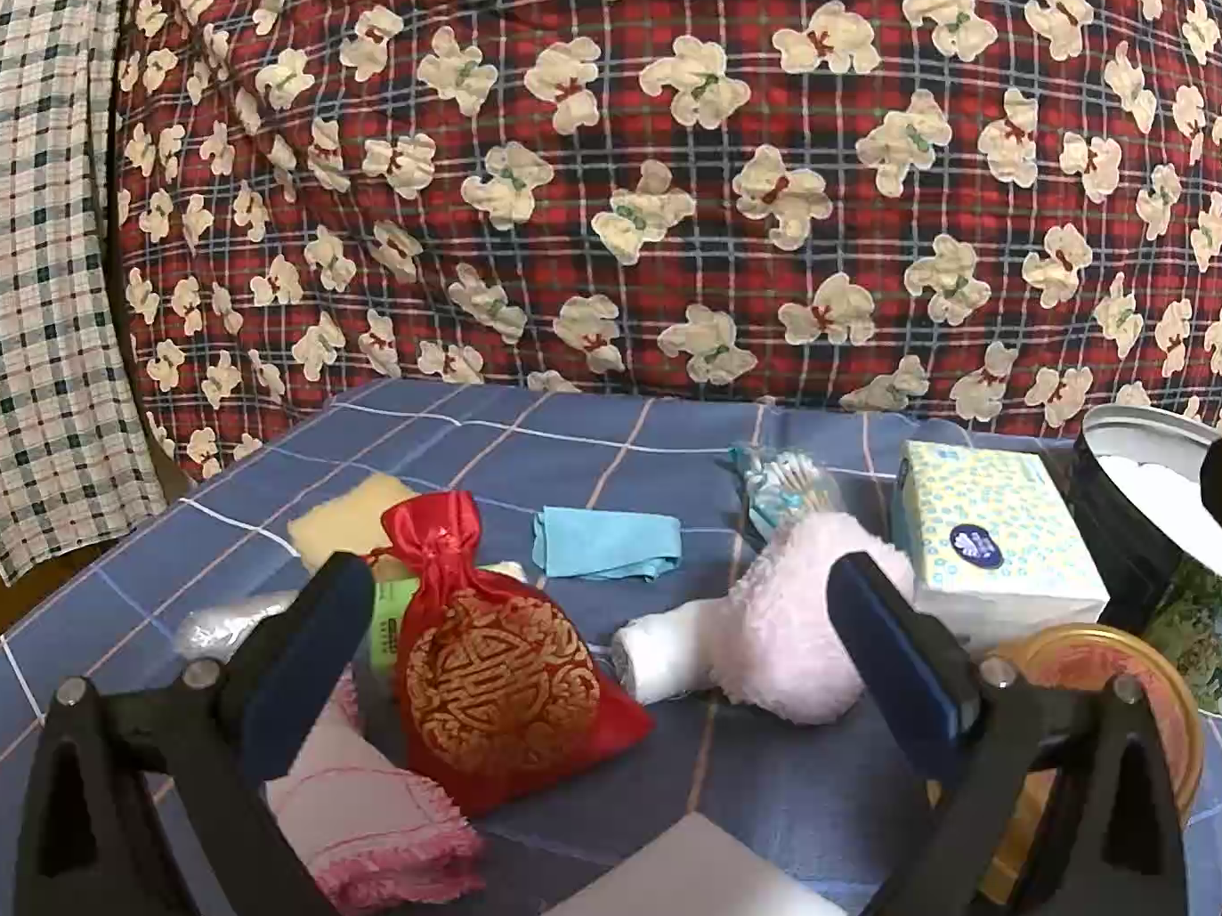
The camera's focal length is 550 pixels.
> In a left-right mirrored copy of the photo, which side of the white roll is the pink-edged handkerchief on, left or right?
right
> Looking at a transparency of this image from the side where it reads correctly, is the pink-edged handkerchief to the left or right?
left
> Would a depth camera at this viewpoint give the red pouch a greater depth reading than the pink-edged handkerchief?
yes
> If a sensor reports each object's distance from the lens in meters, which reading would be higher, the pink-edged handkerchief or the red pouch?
the red pouch
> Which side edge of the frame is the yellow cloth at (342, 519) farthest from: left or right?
right
